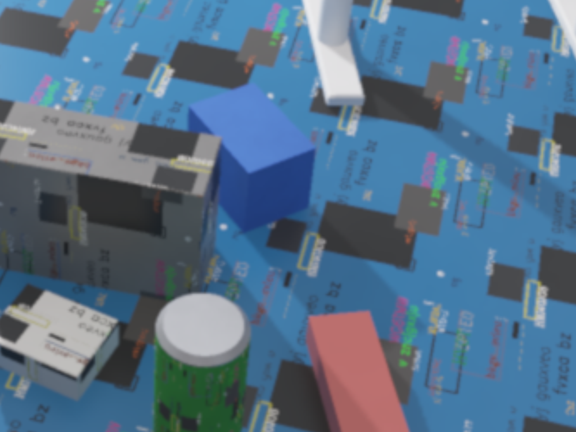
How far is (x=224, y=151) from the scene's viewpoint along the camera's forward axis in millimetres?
972

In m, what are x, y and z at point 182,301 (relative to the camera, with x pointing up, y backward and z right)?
(-0.048, -0.759, -0.059)

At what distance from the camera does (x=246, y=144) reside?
0.971 metres

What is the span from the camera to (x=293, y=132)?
38.78 inches

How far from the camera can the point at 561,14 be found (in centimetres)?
120.8

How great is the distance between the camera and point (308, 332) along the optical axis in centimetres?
91.1

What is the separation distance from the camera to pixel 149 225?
0.888m

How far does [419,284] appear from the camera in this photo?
970 mm

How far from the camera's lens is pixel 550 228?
102.3cm

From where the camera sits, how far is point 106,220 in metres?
0.892
